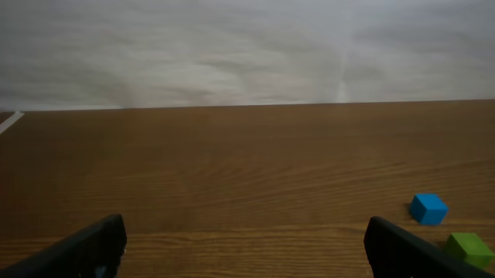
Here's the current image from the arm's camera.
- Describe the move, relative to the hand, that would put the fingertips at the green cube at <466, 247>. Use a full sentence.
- Relative to the gripper's fingertips, the green cube at <466, 247> is positioned 22.0 cm to the right, 13.6 cm down and 12.0 cm forward.
